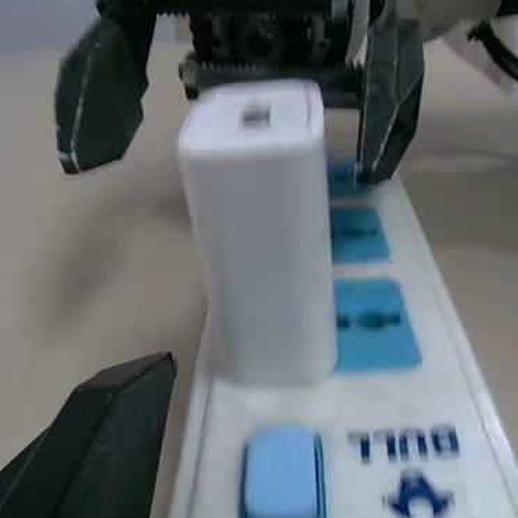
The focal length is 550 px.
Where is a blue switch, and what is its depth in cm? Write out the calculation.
Pixel: (283, 489)
Opposite edges: (243, 481), (323, 481)
Apparent span = 323 − 243 = 80 px
Real span ≈ 1.3 cm
Depth = focal length × real span / apparent span = 550 × 1.3 / 80 = 8.9 cm
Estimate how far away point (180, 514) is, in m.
0.089
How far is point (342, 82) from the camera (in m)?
0.164
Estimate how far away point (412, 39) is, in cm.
13.9
